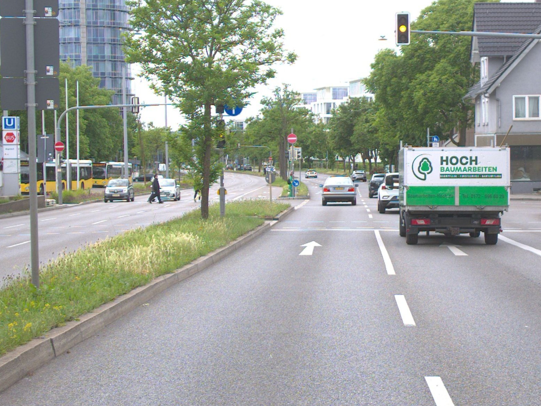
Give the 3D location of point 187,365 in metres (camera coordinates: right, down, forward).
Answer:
(-0.67, 1.29, 9.57)

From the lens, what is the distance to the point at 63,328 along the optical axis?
34.5 feet

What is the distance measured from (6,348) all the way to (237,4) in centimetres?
2405

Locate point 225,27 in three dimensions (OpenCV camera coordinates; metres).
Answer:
(-1.12, -4.37, 30.10)

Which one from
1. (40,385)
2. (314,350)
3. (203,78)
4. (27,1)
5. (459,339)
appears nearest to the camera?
(40,385)

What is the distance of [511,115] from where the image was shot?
233 feet

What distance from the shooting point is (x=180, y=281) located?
16.2 meters

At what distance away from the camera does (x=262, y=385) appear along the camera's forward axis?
8628mm

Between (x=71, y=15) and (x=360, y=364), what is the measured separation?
16.6 feet

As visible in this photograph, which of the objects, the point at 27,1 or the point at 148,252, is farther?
the point at 148,252

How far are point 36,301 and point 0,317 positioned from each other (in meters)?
1.23

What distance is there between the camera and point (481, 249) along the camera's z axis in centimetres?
2439

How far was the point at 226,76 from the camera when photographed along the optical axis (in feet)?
95.7

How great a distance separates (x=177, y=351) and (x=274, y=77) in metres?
21.5

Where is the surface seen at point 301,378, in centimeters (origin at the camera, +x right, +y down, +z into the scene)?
(24, 132, 906)

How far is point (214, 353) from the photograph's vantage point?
10.3 m

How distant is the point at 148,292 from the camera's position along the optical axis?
14076mm

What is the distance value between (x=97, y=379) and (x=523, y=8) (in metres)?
70.1

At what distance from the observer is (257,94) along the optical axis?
3154cm

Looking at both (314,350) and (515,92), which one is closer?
(314,350)

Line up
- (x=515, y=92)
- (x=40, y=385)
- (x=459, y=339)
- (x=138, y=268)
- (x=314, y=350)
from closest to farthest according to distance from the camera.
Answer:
(x=40, y=385), (x=314, y=350), (x=459, y=339), (x=138, y=268), (x=515, y=92)

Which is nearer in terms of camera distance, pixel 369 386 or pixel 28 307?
pixel 369 386

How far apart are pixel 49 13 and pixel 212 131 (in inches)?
741
